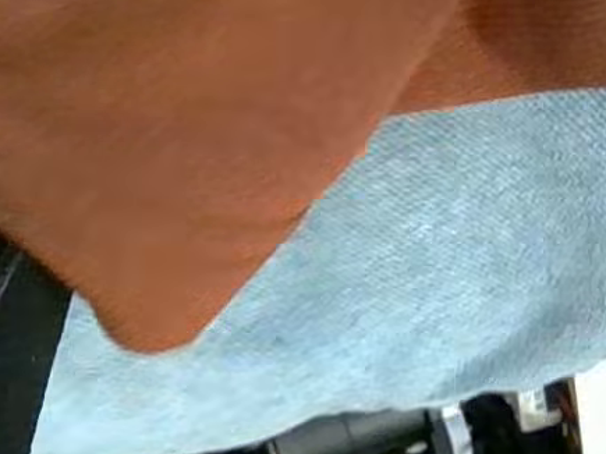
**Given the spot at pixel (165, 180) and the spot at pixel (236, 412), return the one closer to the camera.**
The spot at pixel (165, 180), I think.

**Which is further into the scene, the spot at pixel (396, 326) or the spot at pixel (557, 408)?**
The spot at pixel (557, 408) lies farther out.

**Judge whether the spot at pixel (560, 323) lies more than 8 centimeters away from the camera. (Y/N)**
Y.

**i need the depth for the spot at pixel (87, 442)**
Approximately 19.3 centimeters.

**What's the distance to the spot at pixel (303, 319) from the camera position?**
The camera is 18.3 centimeters from the spot at pixel (303, 319).

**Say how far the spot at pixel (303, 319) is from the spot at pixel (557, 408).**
~61.8 centimeters

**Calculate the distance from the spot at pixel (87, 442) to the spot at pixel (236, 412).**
Around 3.2 centimeters.

